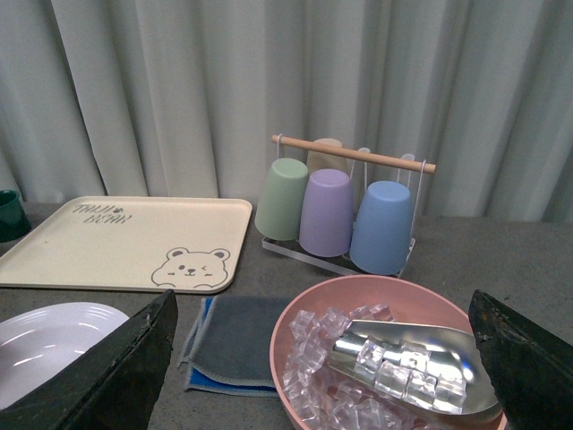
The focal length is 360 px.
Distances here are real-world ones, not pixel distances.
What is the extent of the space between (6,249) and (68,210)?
13.4 cm

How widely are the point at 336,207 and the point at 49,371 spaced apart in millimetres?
388

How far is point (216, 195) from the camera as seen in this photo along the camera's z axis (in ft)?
2.44

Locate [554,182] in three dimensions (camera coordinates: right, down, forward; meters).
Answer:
(0.494, -0.068, 0.652)

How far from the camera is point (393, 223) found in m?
0.43

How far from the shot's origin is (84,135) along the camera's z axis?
0.67 meters

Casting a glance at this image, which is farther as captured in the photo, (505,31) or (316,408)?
(505,31)

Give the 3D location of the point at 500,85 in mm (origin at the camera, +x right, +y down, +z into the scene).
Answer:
(355, -222, 586)

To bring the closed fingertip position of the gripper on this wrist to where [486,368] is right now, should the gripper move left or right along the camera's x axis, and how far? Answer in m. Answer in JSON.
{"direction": "right", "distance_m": 0.044}

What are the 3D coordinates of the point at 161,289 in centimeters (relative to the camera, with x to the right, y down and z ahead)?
(-18.2, 10.2, 51.6)

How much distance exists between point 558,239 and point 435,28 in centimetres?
43.1

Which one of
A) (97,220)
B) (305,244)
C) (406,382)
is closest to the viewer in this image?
(406,382)

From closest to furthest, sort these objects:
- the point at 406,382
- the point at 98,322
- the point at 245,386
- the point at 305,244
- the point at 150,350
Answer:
1. the point at 150,350
2. the point at 406,382
3. the point at 245,386
4. the point at 98,322
5. the point at 305,244

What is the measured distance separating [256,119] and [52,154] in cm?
41.1

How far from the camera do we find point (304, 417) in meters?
0.29

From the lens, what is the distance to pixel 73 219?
0.69m

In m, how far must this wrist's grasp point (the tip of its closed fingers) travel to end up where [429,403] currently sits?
0.24

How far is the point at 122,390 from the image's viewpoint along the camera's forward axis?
7.1 centimetres

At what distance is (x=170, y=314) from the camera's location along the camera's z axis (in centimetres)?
9.4

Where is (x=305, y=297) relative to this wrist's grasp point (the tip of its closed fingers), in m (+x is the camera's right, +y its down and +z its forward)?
(0.012, 0.059, 0.268)

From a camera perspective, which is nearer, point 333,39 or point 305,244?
point 305,244

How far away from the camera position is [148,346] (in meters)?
0.08

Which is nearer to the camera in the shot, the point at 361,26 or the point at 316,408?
the point at 316,408

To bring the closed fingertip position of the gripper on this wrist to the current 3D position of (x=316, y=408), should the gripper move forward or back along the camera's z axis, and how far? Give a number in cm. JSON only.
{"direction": "forward", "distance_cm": 19.8}

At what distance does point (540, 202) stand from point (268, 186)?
21.08 inches

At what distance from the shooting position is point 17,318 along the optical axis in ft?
1.39

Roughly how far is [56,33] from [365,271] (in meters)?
0.63
